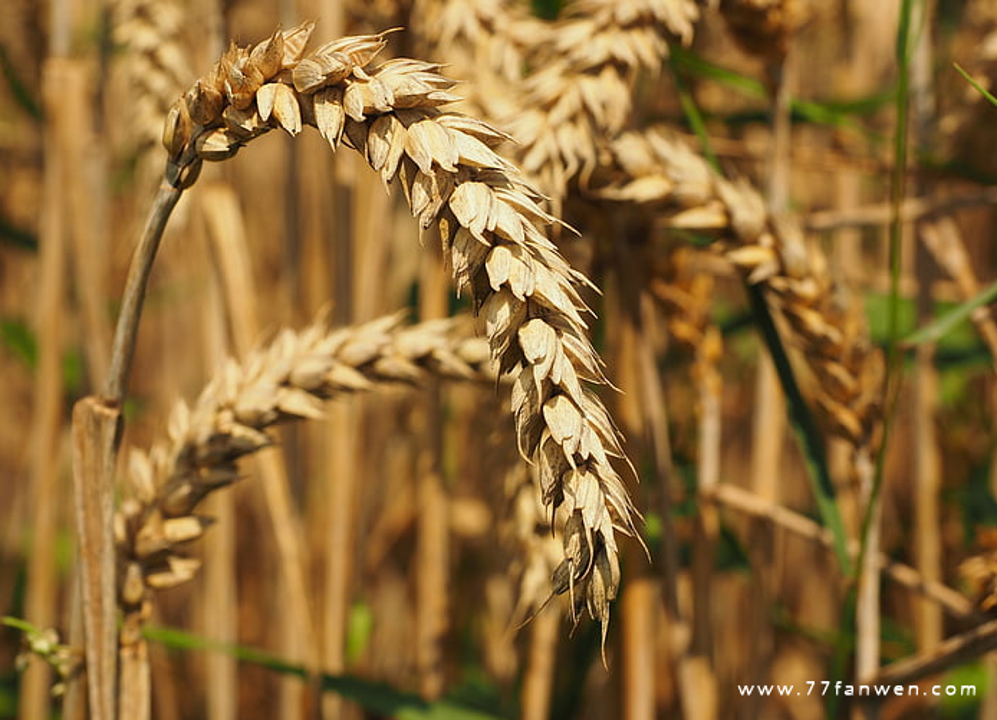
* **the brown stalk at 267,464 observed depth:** 28 centimeters
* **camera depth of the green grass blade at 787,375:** 24 centimeters
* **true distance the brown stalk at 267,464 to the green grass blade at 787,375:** 10 centimeters
